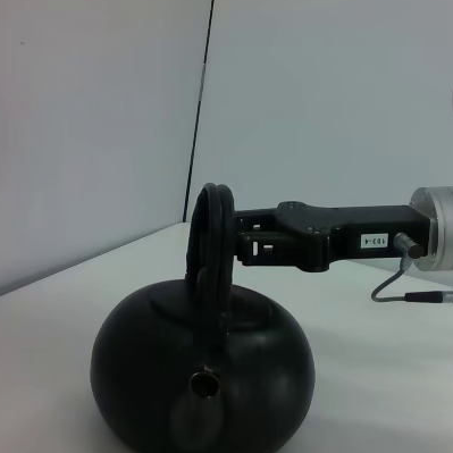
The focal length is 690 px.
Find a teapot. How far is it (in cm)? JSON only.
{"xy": [201, 388], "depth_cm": 36.1}
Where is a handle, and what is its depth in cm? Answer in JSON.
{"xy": [212, 248], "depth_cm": 36.8}
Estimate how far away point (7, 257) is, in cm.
61.4
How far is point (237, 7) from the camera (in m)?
0.84
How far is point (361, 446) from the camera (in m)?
0.45
